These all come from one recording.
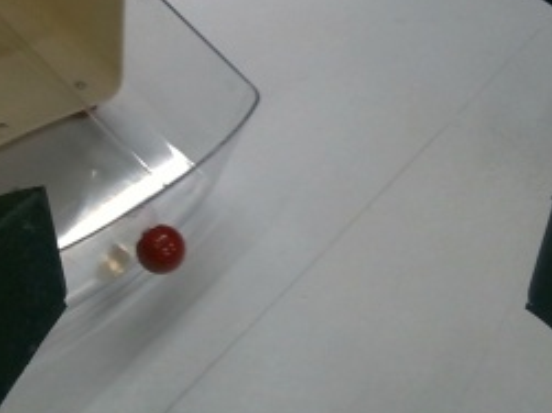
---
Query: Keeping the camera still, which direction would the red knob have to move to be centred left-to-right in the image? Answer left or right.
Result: right
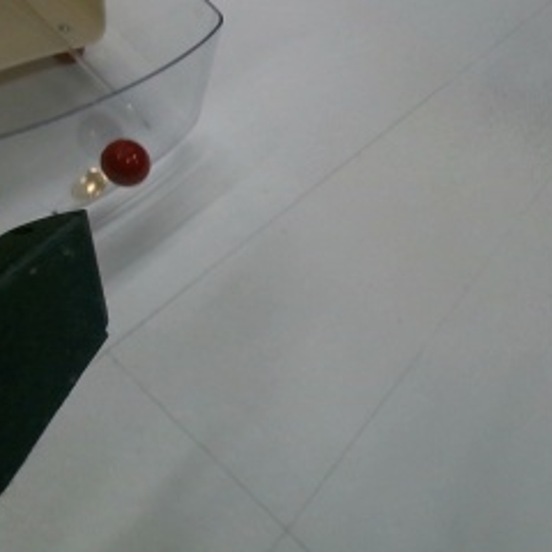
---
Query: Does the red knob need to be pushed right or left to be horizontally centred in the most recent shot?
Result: right
